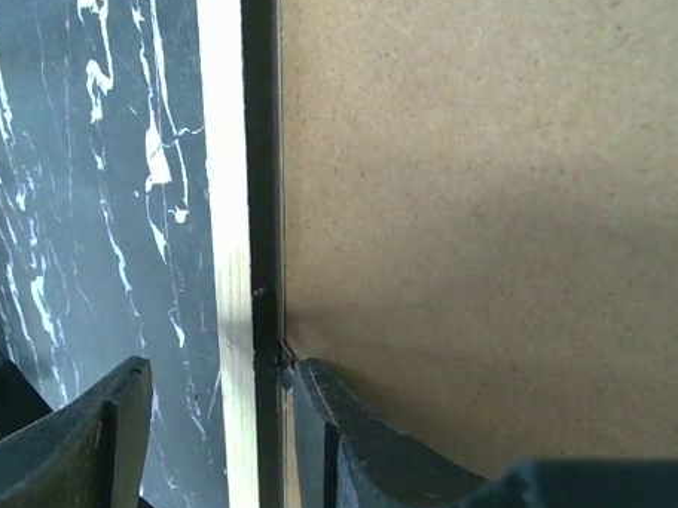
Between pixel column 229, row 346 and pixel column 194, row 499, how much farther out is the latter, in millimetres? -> 81mm farther.
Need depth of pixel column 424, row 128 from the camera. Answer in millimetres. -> Close to 111mm.
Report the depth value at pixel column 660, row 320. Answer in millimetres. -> It's roughly 95mm from the lens.
